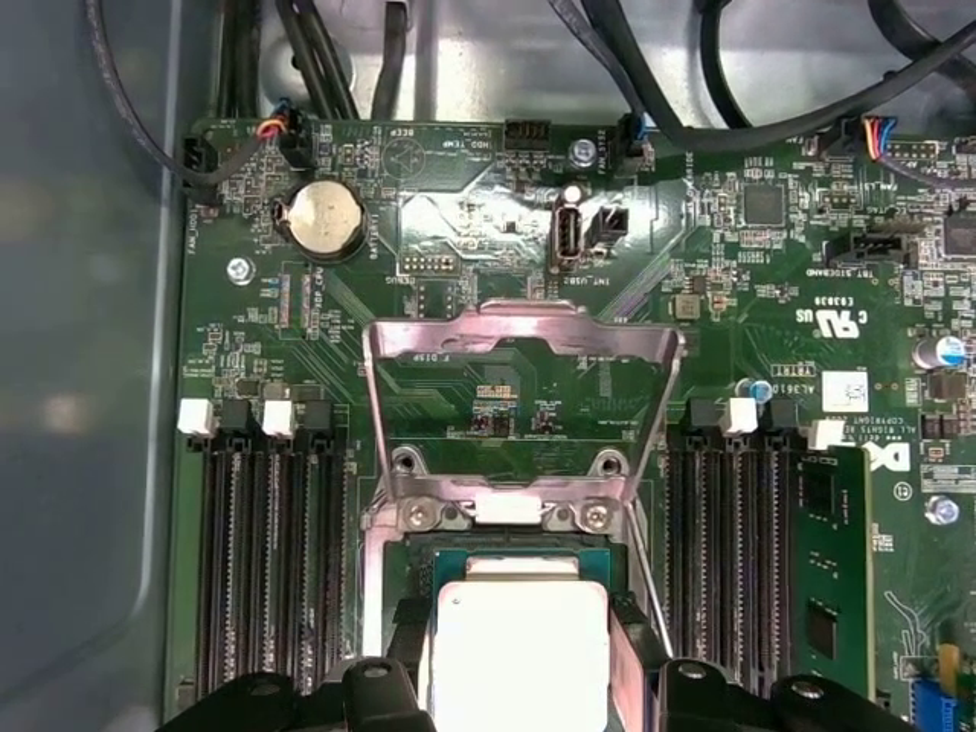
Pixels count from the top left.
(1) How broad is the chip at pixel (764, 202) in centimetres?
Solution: 1.1 cm
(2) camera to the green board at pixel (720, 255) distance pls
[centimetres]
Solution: 17.0 cm
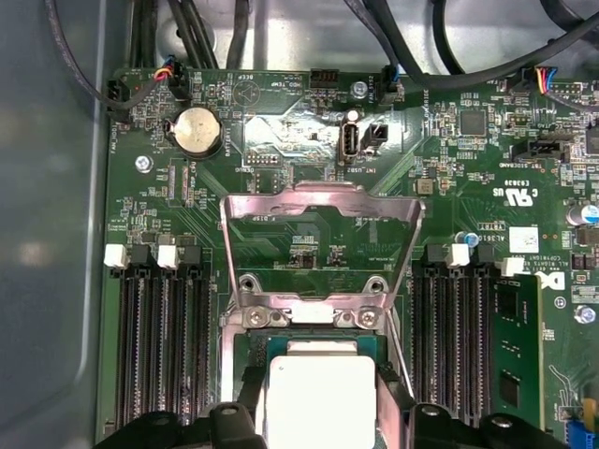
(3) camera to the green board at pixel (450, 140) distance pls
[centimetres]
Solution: 16.7 cm
